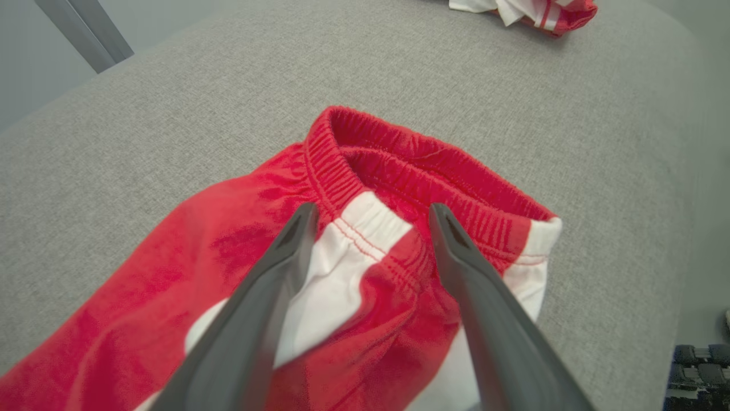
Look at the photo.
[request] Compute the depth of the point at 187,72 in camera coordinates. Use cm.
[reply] 19.4 centimetres.
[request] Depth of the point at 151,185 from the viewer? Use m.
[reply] 0.141 metres.
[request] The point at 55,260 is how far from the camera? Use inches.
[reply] 4.6 inches.
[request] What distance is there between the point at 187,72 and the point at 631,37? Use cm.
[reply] 38.0 centimetres.
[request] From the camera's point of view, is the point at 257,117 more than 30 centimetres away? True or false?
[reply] False.
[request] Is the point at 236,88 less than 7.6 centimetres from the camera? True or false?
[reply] False.
